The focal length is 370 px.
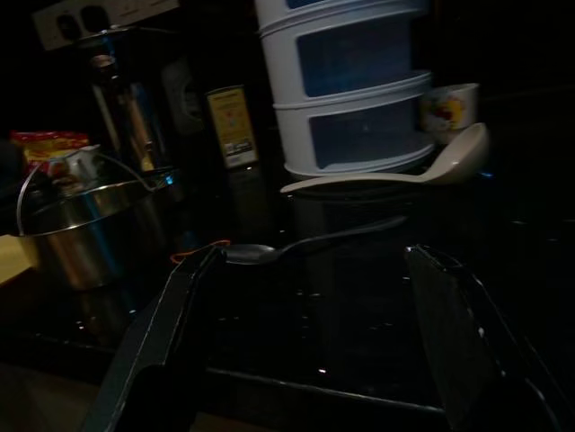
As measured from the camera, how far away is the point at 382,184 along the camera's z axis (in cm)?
45.6

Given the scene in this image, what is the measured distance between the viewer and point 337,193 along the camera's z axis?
462 millimetres

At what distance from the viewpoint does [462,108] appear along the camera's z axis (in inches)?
19.09

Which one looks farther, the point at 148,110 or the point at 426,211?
the point at 148,110

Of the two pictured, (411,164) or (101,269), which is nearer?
(101,269)

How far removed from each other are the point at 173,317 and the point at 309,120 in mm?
447

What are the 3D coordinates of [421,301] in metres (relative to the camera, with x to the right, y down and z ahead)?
(0.035, 0.023, 0.098)

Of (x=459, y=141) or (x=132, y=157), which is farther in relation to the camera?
(x=132, y=157)

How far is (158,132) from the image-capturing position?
2.016 feet

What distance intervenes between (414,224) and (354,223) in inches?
2.26

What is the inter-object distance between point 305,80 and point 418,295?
421 millimetres

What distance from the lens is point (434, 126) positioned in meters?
0.508

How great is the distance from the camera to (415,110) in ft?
1.640

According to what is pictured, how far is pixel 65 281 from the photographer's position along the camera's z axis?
0.343 meters

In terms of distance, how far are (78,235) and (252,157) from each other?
39.1cm

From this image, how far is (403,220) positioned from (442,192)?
8.0cm

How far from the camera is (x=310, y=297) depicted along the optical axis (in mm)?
265

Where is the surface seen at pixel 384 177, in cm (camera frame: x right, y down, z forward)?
(11.0, -4.4, 42.9)

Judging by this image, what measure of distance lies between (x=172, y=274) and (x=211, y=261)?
0.010m

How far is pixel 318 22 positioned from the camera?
16.80 inches

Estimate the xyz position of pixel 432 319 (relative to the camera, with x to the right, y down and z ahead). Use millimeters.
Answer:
(35, 26, 91)
